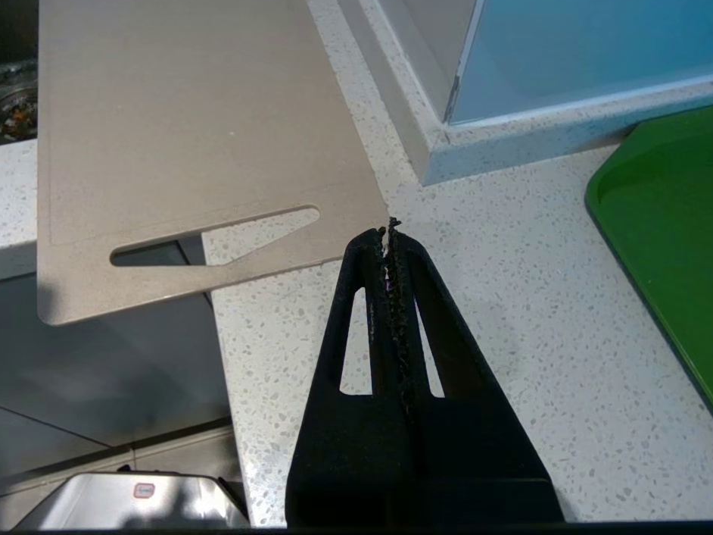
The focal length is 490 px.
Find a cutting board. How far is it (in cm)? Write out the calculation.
Pixel: (200, 139)
Endpoints: (38, 156), (366, 156)
Span in the image = 366 - 38 = 328 px
Real span ~ 26.2 cm
Distance from the camera = focal length * real span / span in the image = 490 * 26.2 / 328 = 39.1 cm
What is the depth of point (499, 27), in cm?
28.0
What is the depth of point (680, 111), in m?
0.382
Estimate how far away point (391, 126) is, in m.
0.402
